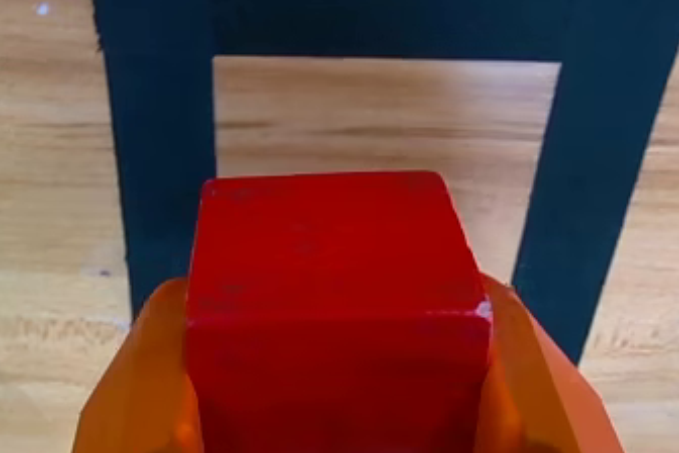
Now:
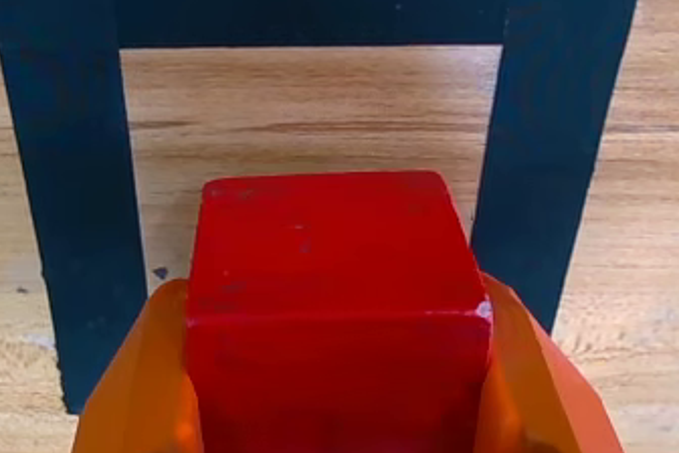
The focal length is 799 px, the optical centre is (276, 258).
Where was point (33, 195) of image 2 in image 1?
[123, 186]
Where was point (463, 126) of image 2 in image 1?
[522, 135]
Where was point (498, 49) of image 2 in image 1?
[557, 66]
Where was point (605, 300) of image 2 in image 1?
[641, 300]
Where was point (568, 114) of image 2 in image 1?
[618, 127]
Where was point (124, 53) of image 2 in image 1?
[217, 60]
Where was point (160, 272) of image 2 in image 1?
hidden
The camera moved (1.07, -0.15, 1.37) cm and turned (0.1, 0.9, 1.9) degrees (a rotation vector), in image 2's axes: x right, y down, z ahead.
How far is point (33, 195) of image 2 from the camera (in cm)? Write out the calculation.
Match in image 1: (123, 186)
Lens distortion: small
With the camera's turn undone = (123, 186) rotated by (-0.1, -0.9, -1.9) degrees = (108, 193)
Shift in x = 108 − 33 = 75 px
Pixels from centre = 108 − 276 = -168 px
Depth = (focal length × move right − pixels from centre × move ahead) ÷ shift = (799 × 1.07 − (-168) × 1.37) ÷ 75 = (854.93 − (-230.16)) ÷ 75 = 1085.09 ÷ 75 = 14.5 cm
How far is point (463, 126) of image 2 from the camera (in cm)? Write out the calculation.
Match in image 1: (522, 135)
Lens distortion: small
With the camera's turn undone = (522, 135) rotated by (-0.1, -0.9, -1.9) degrees = (504, 129)
Shift in x = 504 − 463 = 41 px
Pixels from centre = 504 − 276 = 228 px
Depth = (focal length × move right − pixels from centre × move ahead) ÷ shift = (799 × 1.07 − 228 × 1.37) ÷ 41 = (854.93 − 312.36) ÷ 41 = 542.57 ÷ 41 = 13.2 cm
